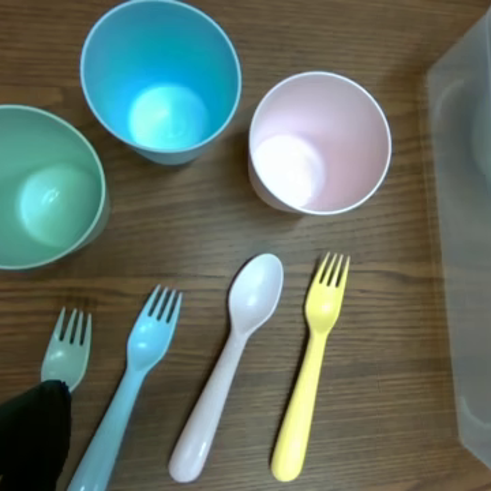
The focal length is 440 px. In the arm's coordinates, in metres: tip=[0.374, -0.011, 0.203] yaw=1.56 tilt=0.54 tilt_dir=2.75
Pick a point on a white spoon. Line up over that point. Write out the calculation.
White spoon: at (257, 287)
Spot straight below the gripper: (220, 307)
Error right in the picture ~ 0.024 m
Error up in the picture ~ 0.014 m
Picture right, in the arm's axes = (cos(yaw), sin(yaw)) = (cos(1.56), sin(1.56)) = (0.011, 1.000)
Picture up, in the arm's axes = (-sin(yaw), cos(yaw)) = (-1.000, 0.011)
Move = error right * picture right + error up * picture up = 0.024 * (0.011, 1.000) + 0.014 * (-1.000, 0.011) = (-0.014, 0.024) m
New position = tip + move = (0.374, -0.011) + (-0.014, 0.024) = (0.360, 0.013) m
Length of the move = sqrt((-0.014)**2 + 0.024**2) = 0.028 m
Lined up before moving (within 0.02 m)? 0.028 >= 0.02, so no
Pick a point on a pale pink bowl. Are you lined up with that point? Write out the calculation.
Pale pink bowl: at (321, 142)
Spot straight below the gripper: (220, 307)
Error right in the picture ~ 0.064 m
Error up in the picture ~ 0.113 m
Picture right, in the arm's axes = (cos(yaw), sin(yaw)) = (cos(1.56), sin(1.56)) = (0.011, 1.000)
Picture up, in the arm's axes = (-sin(yaw), cos(yaw)) = (-1.000, 0.011)
Move = error right * picture right + error up * picture up = 0.064 * (0.011, 1.000) + 0.113 * (-1.000, 0.011) = (-0.112, 0.065) m
New position = tip + move = (0.374, -0.011) + (-0.112, 0.065) = (0.262, 0.054) m
Length of the move = sqrt((-0.112)**2 + 0.065**2) = 0.129 m
Lined up (within 0.02 m)? 0.129 >= 0.02, so no
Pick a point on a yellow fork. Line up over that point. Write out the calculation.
Yellow fork: at (330, 280)
Spot straight below the gripper: (220, 307)
Error right in the picture ~ 0.078 m
Error up in the picture ~ 0.019 m
Picture right, in the arm's axes = (cos(yaw), sin(yaw)) = (cos(1.56), sin(1.56)) = (0.011, 1.000)
Picture up, in the arm's axes = (-sin(yaw), cos(yaw)) = (-1.000, 0.011)
Move = error right * picture right + error up * picture up = 0.078 * (0.011, 1.000) + 0.019 * (-1.000, 0.011) = (-0.018, 0.078) m
New position = tip + move = (0.374, -0.011) + (-0.018, 0.078) = (0.356, 0.067) m
Length of the move = sqrt((-0.018)**2 + 0.078**2) = 0.080 m
Lined up before moving (within 0.02 m)? 0.080 >= 0.02, so no
